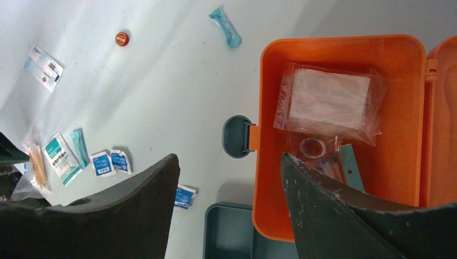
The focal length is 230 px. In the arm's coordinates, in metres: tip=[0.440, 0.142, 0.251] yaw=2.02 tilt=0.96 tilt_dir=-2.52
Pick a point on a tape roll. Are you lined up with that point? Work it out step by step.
Tape roll: pixel (313, 147)
Going straight down, the gripper lands at: (253, 151)
Error right in the image ≈ 0.073 m
Error up in the image ≈ 0.002 m
Image right, in the arm's axes = (cos(yaw), sin(yaw)) = (cos(2.02), sin(2.02)) = (-0.434, 0.901)
Image up, in the arm's axes = (-sin(yaw), cos(yaw)) = (-0.901, -0.434)
Move = error right × image right + error up × image up = 0.073 × (-0.434, 0.901) + 0.002 × (-0.901, -0.434) = (-0.033, 0.065) m
Target = tip + move = (0.440, 0.142) + (-0.033, 0.065) = (0.407, 0.207) m
Length of the move = √((-0.033)² + 0.065²) = 0.073 m
Lined up (within 0.02 m)? 0.073 ≥ 0.02, so no
